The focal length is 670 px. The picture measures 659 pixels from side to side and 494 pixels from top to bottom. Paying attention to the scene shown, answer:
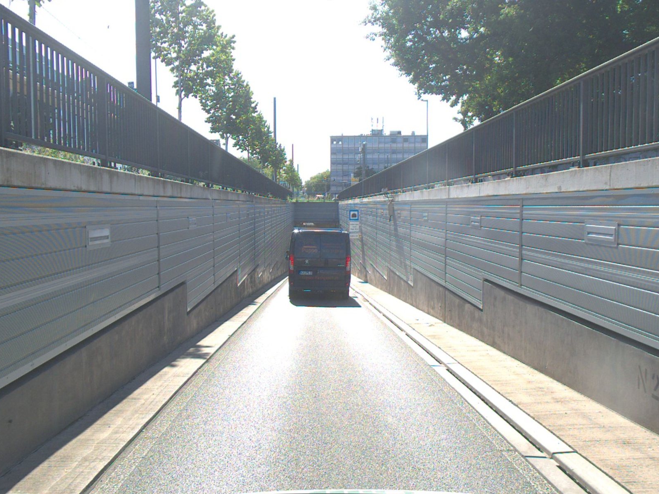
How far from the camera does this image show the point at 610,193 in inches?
250

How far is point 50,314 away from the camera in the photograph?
16.6 feet

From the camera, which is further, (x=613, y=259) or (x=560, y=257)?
(x=560, y=257)

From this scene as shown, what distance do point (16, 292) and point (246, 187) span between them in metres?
18.7

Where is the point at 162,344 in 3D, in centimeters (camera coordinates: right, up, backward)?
(-223, -124, -890)

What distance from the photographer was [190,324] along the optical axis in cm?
1103

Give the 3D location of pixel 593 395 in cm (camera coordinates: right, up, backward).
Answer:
(268, -143, -675)

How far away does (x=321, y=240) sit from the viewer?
68.8 feet

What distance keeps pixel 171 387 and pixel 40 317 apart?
8.58 feet

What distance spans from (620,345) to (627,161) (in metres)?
1.81

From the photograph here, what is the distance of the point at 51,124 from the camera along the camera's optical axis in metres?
5.63

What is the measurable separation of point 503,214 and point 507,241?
0.43 m

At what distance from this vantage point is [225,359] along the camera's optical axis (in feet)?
30.8

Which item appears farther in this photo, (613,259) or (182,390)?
(182,390)

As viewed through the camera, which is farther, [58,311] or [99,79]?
[99,79]

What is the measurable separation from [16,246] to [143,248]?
3439 millimetres

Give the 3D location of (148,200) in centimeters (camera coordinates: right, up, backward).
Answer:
(-224, 54, -821)

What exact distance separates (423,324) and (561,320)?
21.4ft

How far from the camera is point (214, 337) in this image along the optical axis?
11407mm

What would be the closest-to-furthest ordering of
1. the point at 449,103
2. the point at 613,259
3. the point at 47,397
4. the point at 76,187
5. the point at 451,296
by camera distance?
the point at 47,397 < the point at 76,187 < the point at 613,259 < the point at 451,296 < the point at 449,103

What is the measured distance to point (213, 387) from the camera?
7.39m

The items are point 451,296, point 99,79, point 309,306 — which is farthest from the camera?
point 309,306

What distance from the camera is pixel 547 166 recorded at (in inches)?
339
